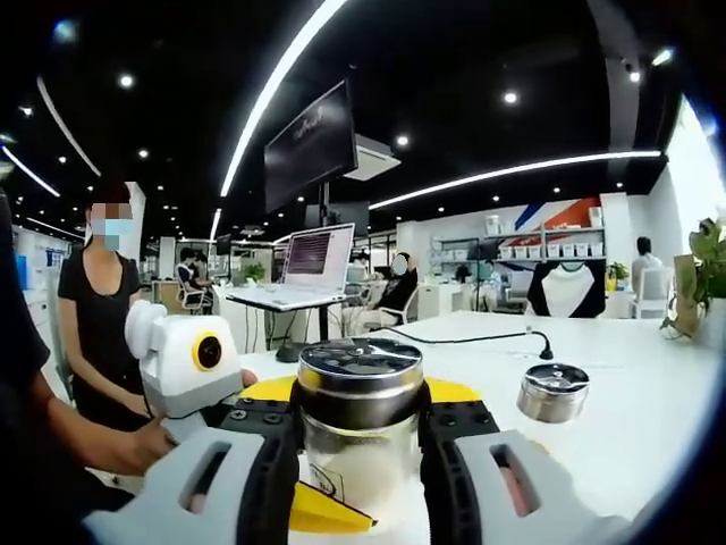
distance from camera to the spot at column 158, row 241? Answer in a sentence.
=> Its depth is about 180.4 in.
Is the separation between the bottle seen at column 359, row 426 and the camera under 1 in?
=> No
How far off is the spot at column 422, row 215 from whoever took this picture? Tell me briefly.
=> Around 221.3 in.
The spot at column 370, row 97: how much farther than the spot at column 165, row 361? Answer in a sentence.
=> My estimate is 82.6 in.
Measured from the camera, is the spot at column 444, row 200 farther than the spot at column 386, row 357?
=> Yes
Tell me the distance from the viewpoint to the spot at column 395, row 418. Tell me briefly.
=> 3.1 in.
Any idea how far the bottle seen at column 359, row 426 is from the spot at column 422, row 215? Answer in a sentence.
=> I'd say 233.5 in.
